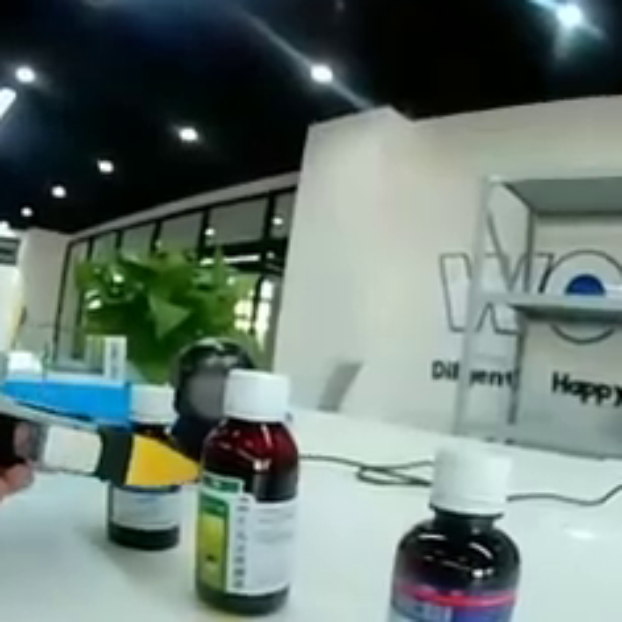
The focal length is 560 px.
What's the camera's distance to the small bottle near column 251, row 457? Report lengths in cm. around 24.6 centimetres
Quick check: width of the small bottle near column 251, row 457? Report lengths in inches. around 1.7 inches
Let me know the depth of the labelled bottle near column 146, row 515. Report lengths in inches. around 12.1 inches
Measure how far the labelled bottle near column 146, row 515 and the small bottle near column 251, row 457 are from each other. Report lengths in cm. around 11.3 centimetres
